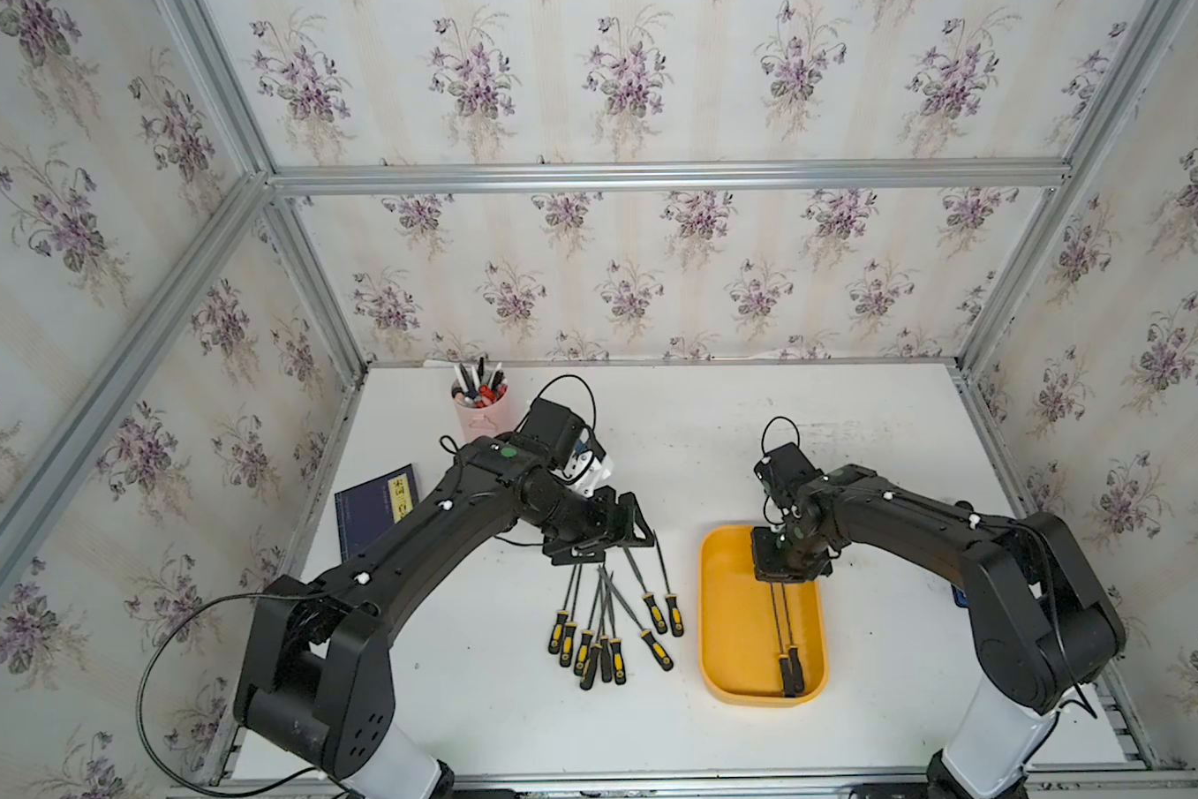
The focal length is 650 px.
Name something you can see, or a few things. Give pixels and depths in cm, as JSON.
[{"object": "diagonal flat file", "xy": [659, 652], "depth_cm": 87.2}, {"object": "pens in cup", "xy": [472, 388], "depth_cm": 106.3}, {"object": "pink pen cup", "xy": [476, 424], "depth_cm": 103.8}]
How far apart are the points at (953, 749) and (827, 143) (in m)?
0.811
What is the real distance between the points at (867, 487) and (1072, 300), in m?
0.613
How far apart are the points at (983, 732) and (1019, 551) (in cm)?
18.6
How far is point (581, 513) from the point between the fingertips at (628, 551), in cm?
11.8
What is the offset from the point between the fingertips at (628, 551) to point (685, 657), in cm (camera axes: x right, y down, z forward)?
7.6, 15.4, 5.5
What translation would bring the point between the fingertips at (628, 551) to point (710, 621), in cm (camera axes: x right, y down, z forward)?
11.3, 11.5, 8.4
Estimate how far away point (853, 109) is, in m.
0.926
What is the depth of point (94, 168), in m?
0.678
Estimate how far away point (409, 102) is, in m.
0.902
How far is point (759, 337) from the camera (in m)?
1.241
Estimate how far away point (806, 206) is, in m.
1.040
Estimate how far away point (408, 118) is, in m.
0.927
